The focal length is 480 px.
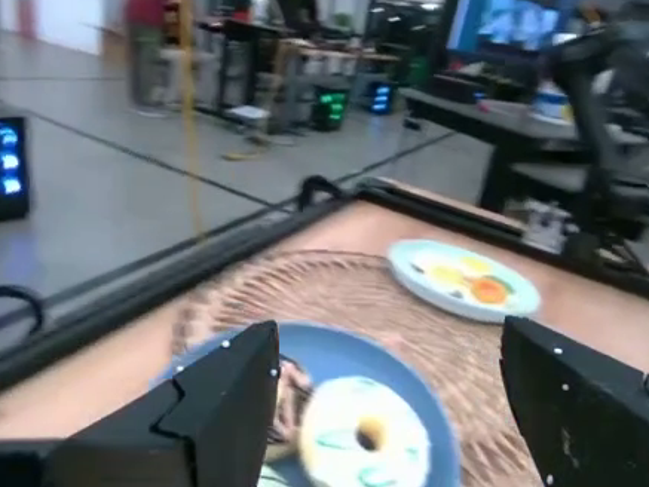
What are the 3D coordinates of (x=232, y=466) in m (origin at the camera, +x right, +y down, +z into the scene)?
(-0.014, 0.034, 0.074)

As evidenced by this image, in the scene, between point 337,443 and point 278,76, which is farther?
point 278,76

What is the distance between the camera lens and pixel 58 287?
6.033 feet

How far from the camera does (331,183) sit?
77.1 cm

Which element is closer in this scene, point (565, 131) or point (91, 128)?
point (565, 131)

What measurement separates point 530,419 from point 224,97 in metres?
4.542

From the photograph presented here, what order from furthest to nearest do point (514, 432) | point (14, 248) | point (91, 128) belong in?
point (91, 128), point (14, 248), point (514, 432)

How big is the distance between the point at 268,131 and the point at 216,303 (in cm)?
403.1

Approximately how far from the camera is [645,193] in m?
0.667

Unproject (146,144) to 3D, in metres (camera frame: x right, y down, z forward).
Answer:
(-1.283, -0.711, 3.508)

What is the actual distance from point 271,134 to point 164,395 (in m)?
4.457

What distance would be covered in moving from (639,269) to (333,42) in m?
4.347

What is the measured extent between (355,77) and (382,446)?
17.828ft

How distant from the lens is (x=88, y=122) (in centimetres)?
373.5

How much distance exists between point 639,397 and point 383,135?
520.7 cm

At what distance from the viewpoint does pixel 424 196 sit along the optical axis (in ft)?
2.837

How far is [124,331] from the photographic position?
1.316ft

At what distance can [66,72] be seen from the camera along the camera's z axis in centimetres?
512.6

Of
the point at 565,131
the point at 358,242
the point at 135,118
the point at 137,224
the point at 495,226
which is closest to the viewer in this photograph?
the point at 358,242

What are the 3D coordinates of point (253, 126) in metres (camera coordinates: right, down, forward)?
(-0.630, -1.031, 4.288)

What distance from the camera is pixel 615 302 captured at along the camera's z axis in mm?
637

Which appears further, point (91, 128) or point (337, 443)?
point (91, 128)

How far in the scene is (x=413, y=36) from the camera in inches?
201.48
